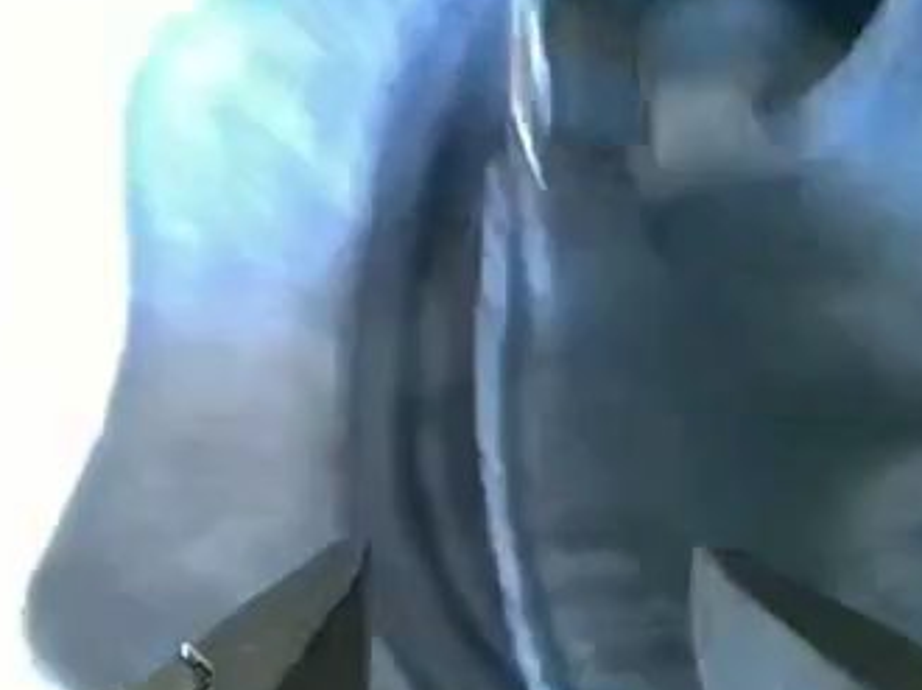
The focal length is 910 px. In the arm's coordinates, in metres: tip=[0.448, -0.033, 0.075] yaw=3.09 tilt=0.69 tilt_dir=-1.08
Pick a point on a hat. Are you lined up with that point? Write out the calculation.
Hat: pixel (529, 607)
Going straight down, the gripper lands at: (663, 610)
Offset right in the picture ≈ -0.025 m
Offset up in the picture ≈ 0.001 m
Picture right, in the arm's axes = (cos(yaw), sin(yaw)) = (cos(3.09), sin(3.09)) = (-0.999, 0.052)
Picture up, in the arm's axes = (-sin(yaw), cos(yaw)) = (-0.052, -0.999)
Move = offset right × picture right + offset up × picture up = -0.025 × (-0.999, 0.052) + 0.001 × (-0.052, -0.999) = (0.025, -0.002) m
Goal = tip + move = (0.448, -0.033) + (0.025, -0.002) = (0.473, -0.035) m
Length of the move = √(0.025² + (-0.002)²) = 0.025 m
Lined up (within 0.02 m)? 0.025 ≥ 0.02, so no
